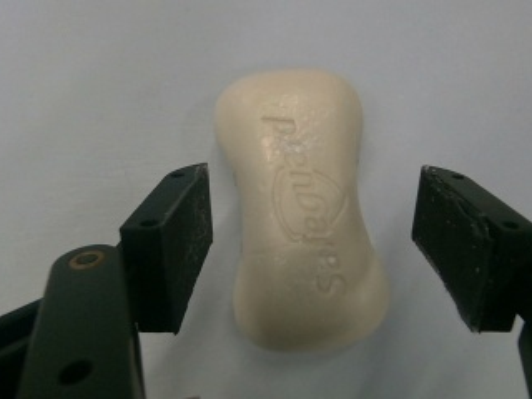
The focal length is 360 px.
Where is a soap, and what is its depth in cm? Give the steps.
Pixel: (311, 285)
Edges: (288, 69), (316, 349)
Size in pixels = √((316 - 288)² + (349 - 69)²) = 281 px
True size ≈ 9.1 cm
Depth = focal length × true size / size in pixels = 360 × 9.1 / 281 = 11.7 cm
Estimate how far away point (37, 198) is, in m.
0.133
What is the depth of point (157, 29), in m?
0.144
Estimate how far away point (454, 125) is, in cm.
15.1
